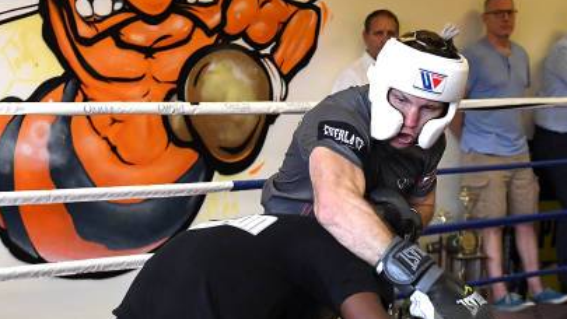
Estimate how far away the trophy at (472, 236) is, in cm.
600.0
